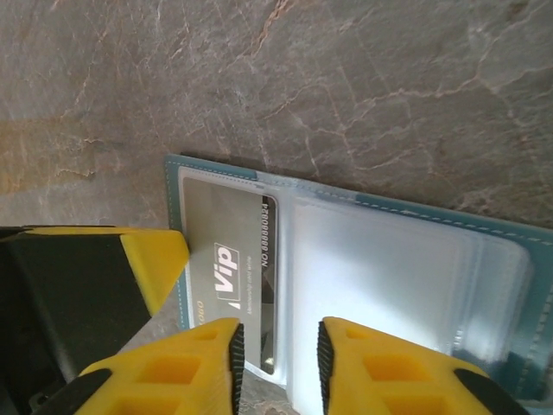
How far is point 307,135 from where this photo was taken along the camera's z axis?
0.394ft

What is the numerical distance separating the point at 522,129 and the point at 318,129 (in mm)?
58

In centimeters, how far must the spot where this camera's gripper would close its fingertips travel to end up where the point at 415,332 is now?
4.8

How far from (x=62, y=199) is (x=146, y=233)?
17.6 centimetres

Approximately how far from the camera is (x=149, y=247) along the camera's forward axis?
0.139 m

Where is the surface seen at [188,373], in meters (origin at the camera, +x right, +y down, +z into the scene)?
(-0.019, 0.035, 0.070)

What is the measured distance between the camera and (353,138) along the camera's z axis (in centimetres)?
11.0

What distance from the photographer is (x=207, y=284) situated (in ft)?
0.556

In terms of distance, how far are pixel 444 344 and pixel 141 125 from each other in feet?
0.554

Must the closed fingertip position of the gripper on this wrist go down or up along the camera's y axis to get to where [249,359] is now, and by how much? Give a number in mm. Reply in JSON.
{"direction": "down", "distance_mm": 42}

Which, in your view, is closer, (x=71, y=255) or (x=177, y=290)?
(x=71, y=255)

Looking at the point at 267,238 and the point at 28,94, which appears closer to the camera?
the point at 267,238

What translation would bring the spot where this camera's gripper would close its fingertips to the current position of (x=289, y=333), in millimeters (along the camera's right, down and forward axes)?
(4, 21, 53)

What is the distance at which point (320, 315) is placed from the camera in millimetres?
133

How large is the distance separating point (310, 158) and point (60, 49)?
19.0cm

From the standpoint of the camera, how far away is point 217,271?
16.3cm

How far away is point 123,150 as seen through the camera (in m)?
0.195

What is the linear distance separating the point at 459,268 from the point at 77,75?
22.8cm

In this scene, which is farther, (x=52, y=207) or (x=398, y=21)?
(x=52, y=207)

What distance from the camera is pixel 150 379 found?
0.066 meters

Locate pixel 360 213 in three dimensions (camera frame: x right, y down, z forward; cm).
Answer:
(2.7, 0.3, 11.3)

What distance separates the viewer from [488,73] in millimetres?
84

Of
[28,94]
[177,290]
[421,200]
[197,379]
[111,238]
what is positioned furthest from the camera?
[28,94]

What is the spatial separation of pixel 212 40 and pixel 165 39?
3.1 cm

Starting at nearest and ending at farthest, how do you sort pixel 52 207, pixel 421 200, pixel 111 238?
pixel 421 200 < pixel 111 238 < pixel 52 207

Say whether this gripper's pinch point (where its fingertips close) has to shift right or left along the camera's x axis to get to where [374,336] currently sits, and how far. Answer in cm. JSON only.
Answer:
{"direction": "right", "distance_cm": 2.1}

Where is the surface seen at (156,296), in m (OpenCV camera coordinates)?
(-0.050, 0.037, 0.137)
